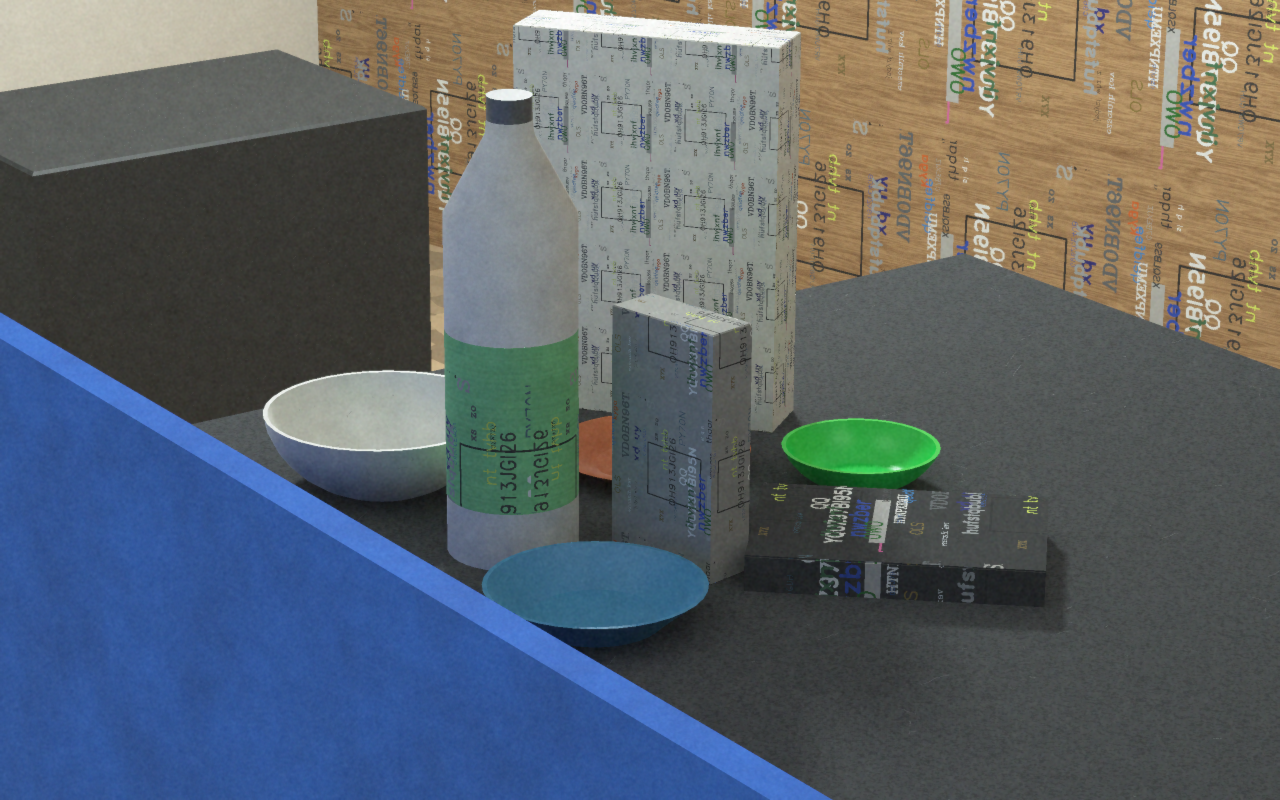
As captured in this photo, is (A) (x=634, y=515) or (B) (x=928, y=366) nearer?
(A) (x=634, y=515)

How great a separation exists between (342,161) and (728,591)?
212.6cm

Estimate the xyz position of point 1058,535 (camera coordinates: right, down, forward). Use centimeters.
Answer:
(28.3, 9.2, 225.8)

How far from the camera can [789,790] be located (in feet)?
4.325

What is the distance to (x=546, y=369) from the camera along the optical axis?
84.79 inches

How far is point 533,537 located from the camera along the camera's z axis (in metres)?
2.188

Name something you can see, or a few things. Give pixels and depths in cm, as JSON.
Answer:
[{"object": "box", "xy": [674, 176], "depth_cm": 240.5}, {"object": "book", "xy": [898, 544], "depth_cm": 217.5}]

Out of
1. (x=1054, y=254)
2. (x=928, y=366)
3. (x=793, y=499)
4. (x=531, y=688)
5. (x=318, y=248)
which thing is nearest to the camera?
(x=531, y=688)

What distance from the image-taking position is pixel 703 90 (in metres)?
2.377

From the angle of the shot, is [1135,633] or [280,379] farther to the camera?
[280,379]

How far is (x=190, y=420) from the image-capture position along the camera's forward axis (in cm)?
417.6

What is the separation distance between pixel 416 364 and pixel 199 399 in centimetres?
31.9

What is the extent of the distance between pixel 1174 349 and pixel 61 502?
3.609 ft

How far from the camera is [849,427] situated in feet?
7.843

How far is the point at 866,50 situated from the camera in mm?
5285

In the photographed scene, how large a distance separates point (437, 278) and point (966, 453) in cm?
352.7

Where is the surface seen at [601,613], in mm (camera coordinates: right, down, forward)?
(-24, 136, 2119)

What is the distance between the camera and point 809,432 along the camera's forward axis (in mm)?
2378
